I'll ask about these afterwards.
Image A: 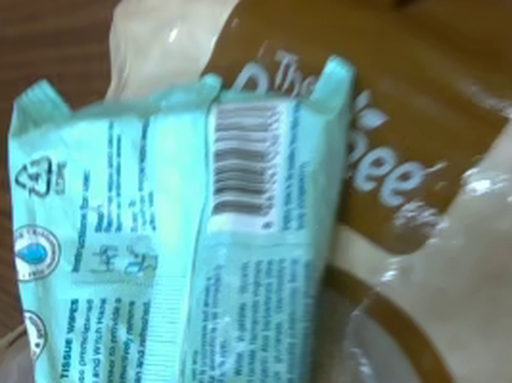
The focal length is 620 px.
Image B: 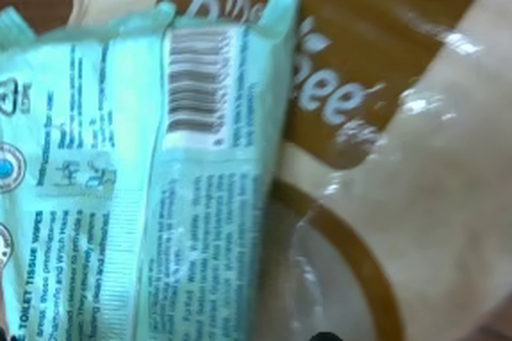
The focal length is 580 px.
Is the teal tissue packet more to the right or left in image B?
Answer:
left
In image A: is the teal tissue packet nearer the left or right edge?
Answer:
left
